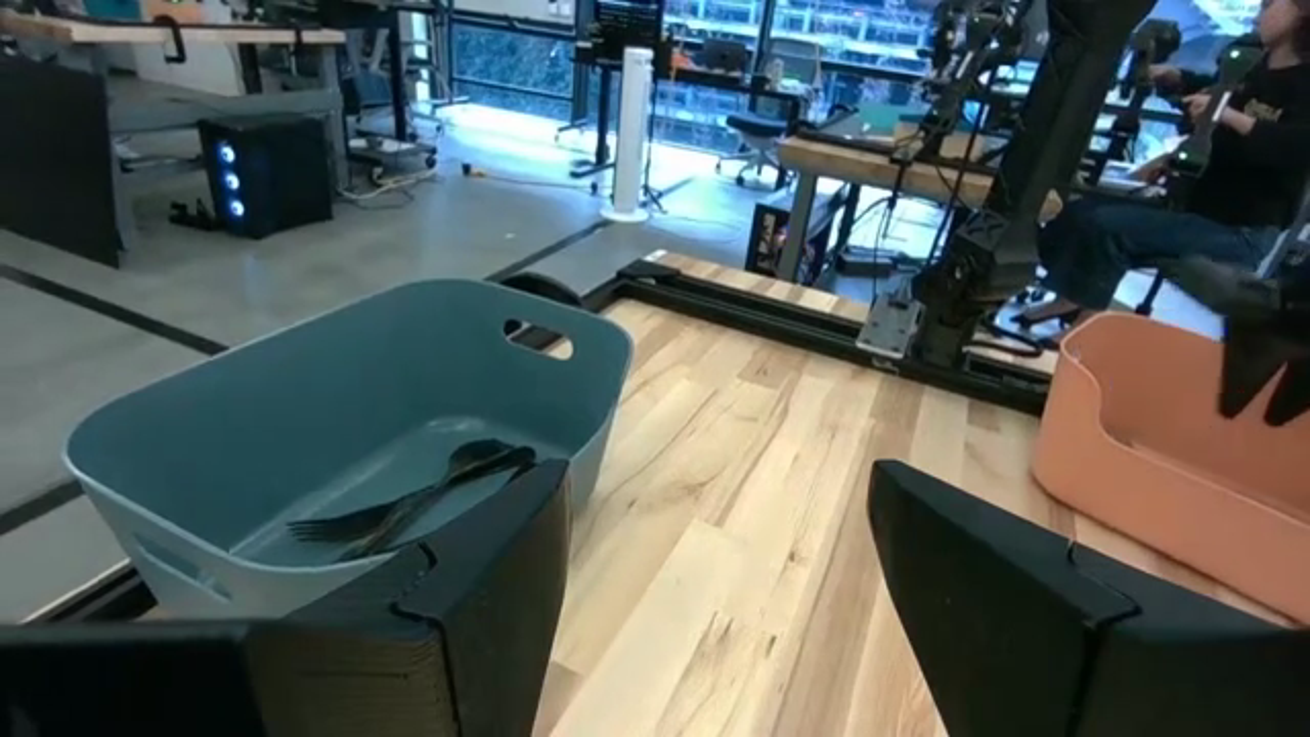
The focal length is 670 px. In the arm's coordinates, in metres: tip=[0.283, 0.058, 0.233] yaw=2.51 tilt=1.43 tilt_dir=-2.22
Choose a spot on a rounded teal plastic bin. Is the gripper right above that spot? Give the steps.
Rounded teal plastic bin: pixel (301, 428)
Going straight down, the gripper lands: below the image
Error right in the image ≈ -0.214 m
Error up in the image ≈ 0.260 m
Image right, in the arm's axes = (cos(yaw), sin(yaw)) = (cos(2.51), sin(2.51)) = (-0.807, 0.590)
Image up, in the arm's axes = (-sin(yaw), cos(yaw)) = (-0.590, -0.807)
Move = error right · image right + error up · image up = -0.214 · (-0.807, 0.590) + 0.260 · (-0.590, -0.807) = (0.019, -0.336) m
New position = tip + move = (0.283, 0.058) + (0.019, -0.336) = (0.302, -0.278) m
Length of the move = √(0.019² + (-0.336)²) = 0.337 m
Lined up (within 0.02 m)? 0.337 ≥ 0.02, so no
